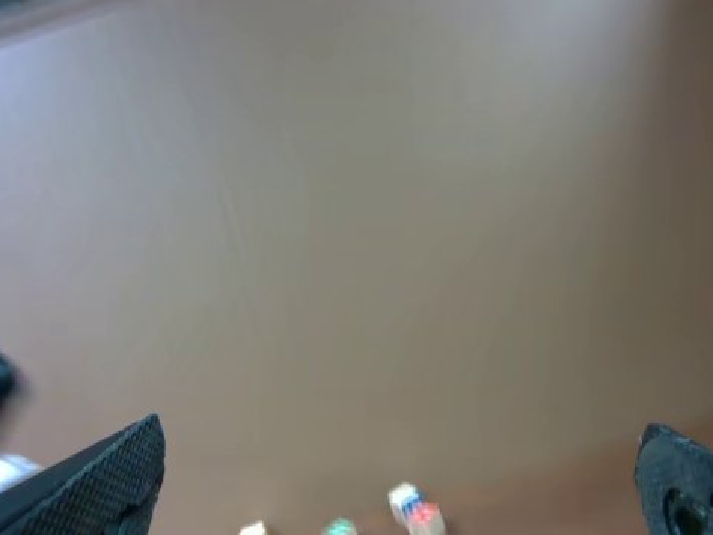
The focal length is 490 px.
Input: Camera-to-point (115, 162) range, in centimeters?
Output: Roughly 67.1 cm.
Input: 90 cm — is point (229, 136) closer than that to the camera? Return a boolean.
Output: true
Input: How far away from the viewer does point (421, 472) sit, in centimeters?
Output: Its depth is about 63.8 cm.
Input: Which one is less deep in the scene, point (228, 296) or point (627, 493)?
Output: Point (627, 493) is closer to the camera.
